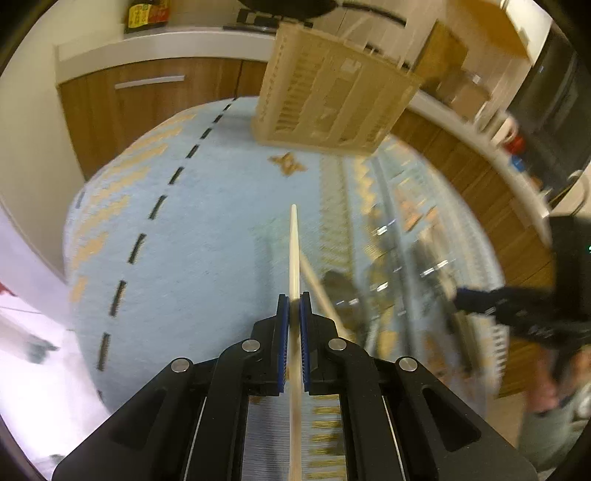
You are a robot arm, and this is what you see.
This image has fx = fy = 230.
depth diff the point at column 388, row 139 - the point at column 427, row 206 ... 10 cm
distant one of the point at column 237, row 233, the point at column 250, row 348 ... the point at column 237, row 233
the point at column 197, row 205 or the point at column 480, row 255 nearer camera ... the point at column 197, row 205
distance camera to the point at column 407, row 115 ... 48 cm
